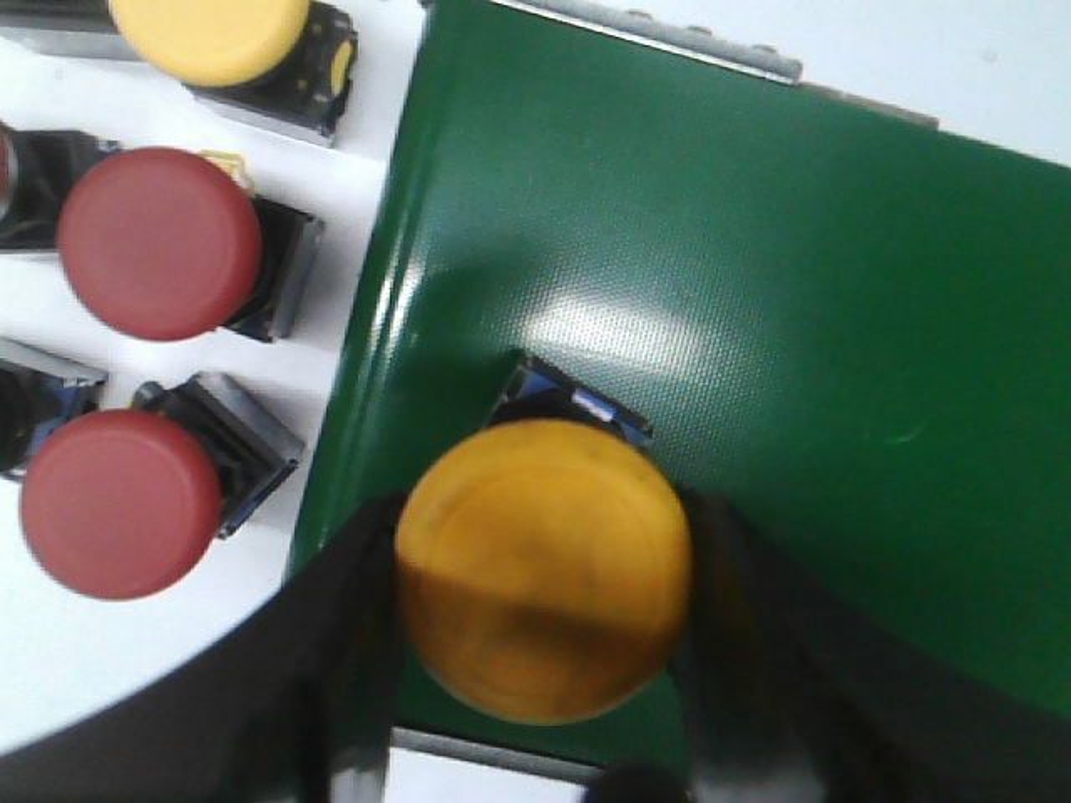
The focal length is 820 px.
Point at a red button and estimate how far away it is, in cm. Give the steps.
Pixel: (121, 489)
Edge pixels: (20, 504), (220, 504)
Size in pixels = 220 - 20 = 200 px
True size: about 3.9 cm
Distance from the camera = focal length * true size / size in pixels = 820 * 3.9 / 200 = 16.0 cm
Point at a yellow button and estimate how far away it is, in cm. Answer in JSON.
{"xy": [213, 42], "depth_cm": 16.3}
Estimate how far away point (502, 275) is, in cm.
17.9
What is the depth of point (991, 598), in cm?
19.3
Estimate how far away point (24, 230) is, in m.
0.187
